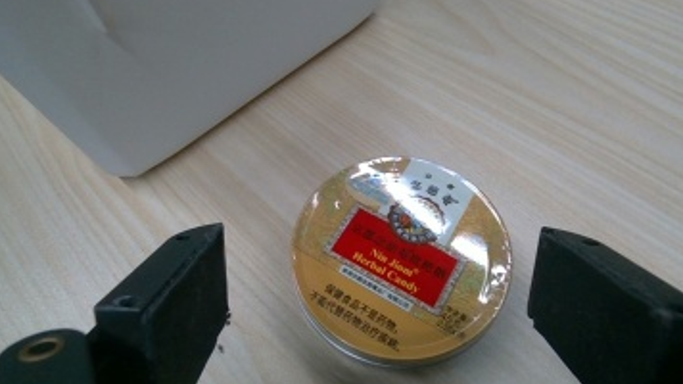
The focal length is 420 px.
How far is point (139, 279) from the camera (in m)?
0.07
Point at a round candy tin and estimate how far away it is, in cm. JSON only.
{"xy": [401, 242], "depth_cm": 13.2}
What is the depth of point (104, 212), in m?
0.17
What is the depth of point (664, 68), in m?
0.19
